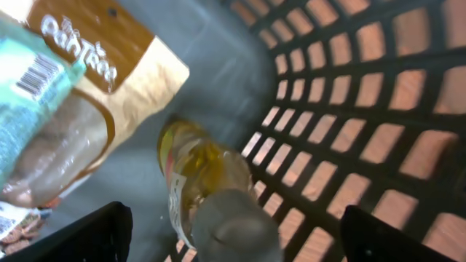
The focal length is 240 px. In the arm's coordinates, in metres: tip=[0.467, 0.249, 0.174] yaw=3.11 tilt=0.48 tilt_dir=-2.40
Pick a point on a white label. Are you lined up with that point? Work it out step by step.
White label: at (13, 214)
Going straight down, the gripper lands at: (231, 215)
Gap right in the picture ~ -0.125 m
Gap up in the picture ~ -0.038 m
Picture right, in the arm's axes = (cos(yaw), sin(yaw)) = (cos(3.11), sin(3.11)) = (-1.000, 0.032)
Picture up, in the arm's axes = (-sin(yaw), cos(yaw)) = (-0.032, -1.000)
Move = gap right * picture right + gap up * picture up = -0.125 * (-1.000, 0.032) + (-0.038) * (-0.032, -1.000) = (0.126, 0.034) m
New position = tip + move = (0.467, 0.249) + (0.126, 0.034) = (0.593, 0.283) m
Length of the move = sqrt(0.126**2 + 0.034**2) = 0.131 m
Lined up (within 0.02 m)? 0.131 >= 0.02, so no
